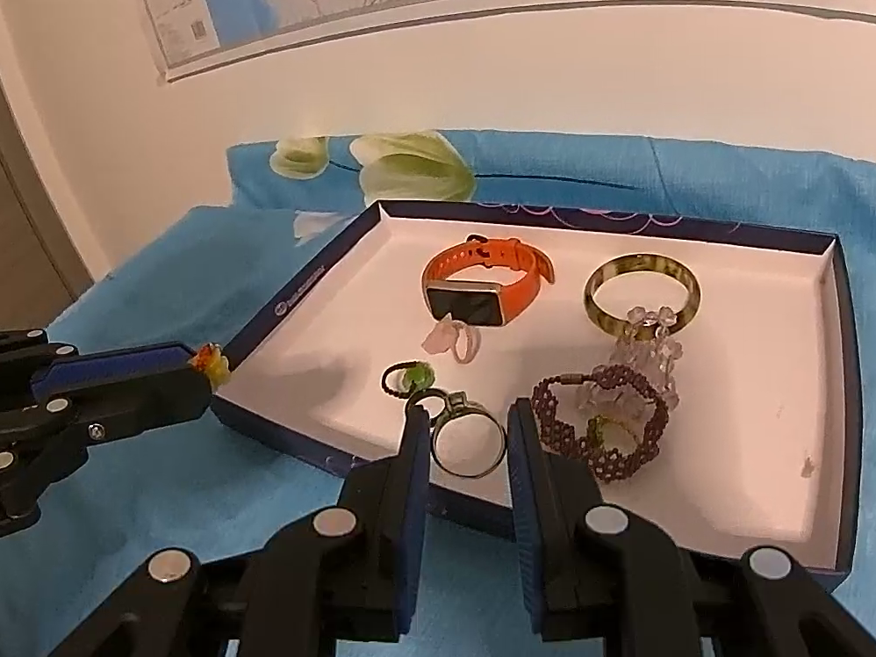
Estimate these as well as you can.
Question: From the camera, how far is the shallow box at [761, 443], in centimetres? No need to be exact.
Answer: approx. 19 cm

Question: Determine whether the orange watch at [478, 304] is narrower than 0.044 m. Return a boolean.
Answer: false

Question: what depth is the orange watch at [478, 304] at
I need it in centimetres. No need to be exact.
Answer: approx. 28 cm

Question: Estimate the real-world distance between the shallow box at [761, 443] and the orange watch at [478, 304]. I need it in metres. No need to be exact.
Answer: approx. 0.15 m

